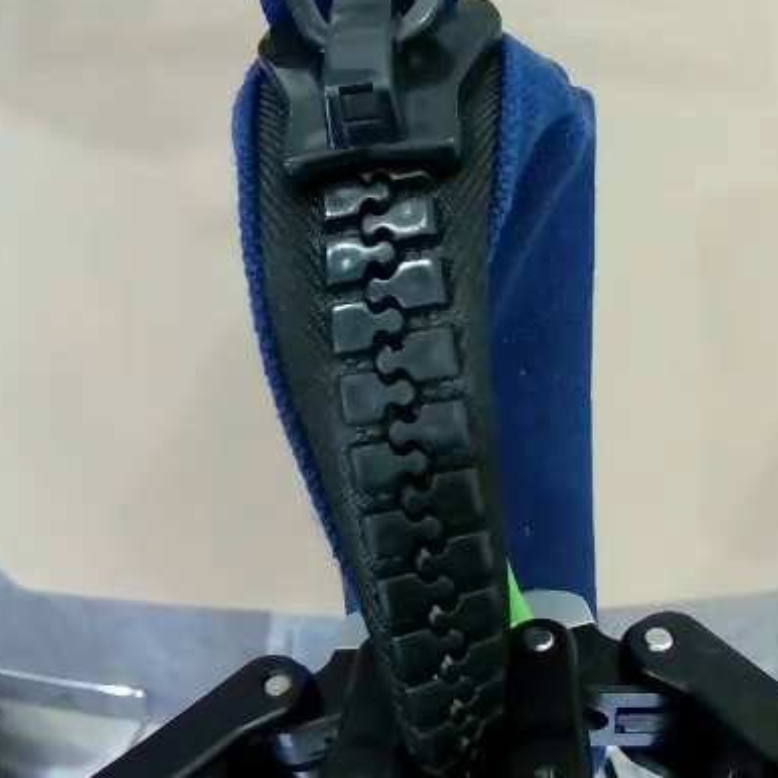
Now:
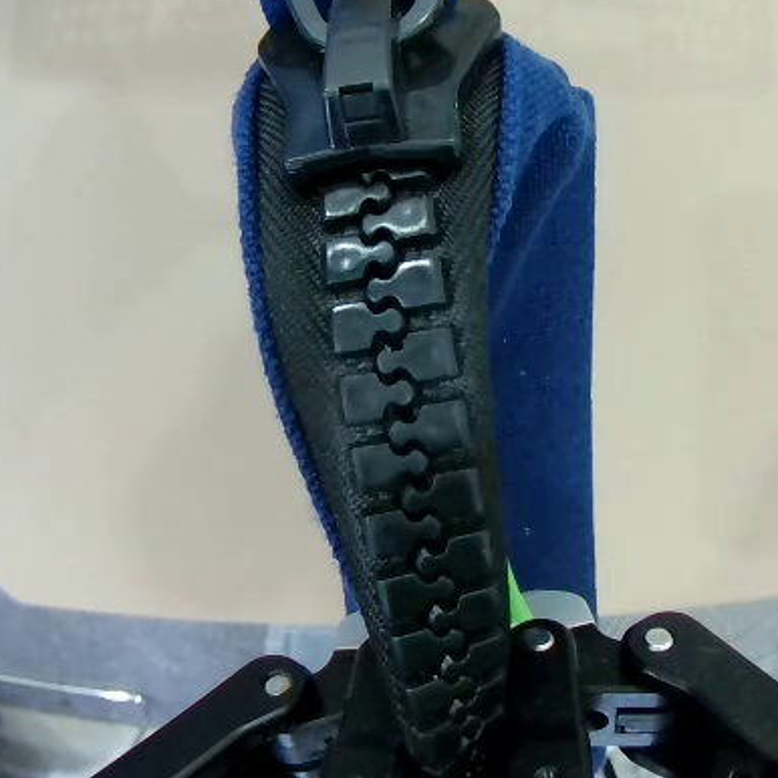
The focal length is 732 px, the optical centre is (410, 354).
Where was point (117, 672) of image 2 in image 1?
[118, 667]
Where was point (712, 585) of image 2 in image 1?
[712, 583]
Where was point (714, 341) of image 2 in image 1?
[717, 334]
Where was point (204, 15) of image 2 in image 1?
[212, 6]
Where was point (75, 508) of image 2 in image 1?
[79, 496]
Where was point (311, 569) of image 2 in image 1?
[313, 558]
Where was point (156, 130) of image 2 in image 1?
[163, 119]
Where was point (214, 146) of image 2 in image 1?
[221, 135]
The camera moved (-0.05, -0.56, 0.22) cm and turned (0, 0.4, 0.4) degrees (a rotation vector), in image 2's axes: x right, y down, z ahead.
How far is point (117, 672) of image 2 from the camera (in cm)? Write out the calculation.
Same point in image 1: (118, 667)
Lens distortion: too large to triangulate
Depth ~ 144.4 cm
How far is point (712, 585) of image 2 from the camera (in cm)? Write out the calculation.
Same point in image 1: (712, 583)
Lens distortion: too large to triangulate
Depth ~ 44.0 cm
